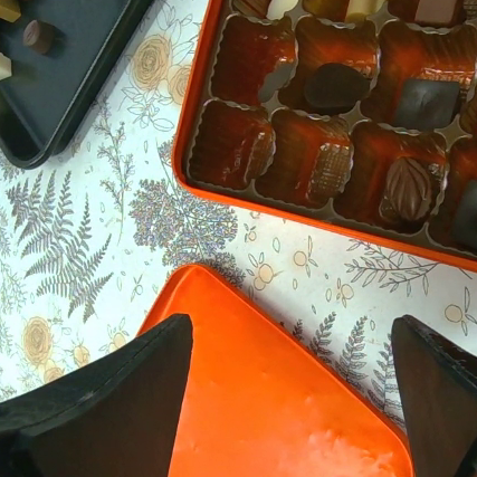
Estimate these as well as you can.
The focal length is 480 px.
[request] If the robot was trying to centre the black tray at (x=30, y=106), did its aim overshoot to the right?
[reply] yes
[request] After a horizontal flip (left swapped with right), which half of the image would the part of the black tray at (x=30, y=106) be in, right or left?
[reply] right
